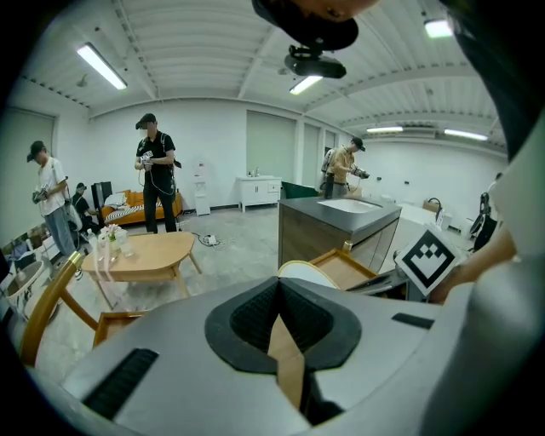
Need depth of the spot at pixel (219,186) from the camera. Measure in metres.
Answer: About 2.84 m
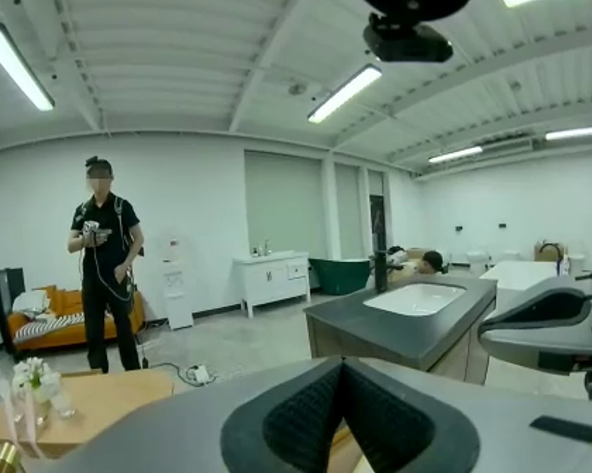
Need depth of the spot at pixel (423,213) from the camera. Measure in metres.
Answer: About 4.94 m
